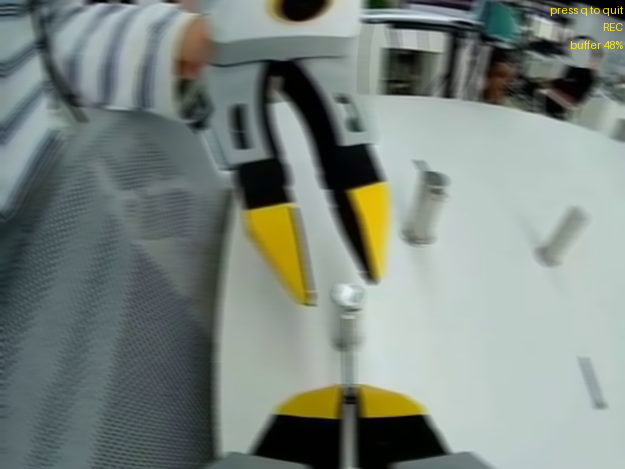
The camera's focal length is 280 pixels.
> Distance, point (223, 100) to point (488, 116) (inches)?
20.1 in.
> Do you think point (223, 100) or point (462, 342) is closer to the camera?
Point (223, 100).
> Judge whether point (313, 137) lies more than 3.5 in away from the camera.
Yep.
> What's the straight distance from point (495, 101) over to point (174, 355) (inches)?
94.1 in.
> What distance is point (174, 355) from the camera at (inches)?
7.3 in.
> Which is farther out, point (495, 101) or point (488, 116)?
Point (495, 101).
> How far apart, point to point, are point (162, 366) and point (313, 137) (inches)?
7.5 in.
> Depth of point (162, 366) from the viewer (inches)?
6.9 in.
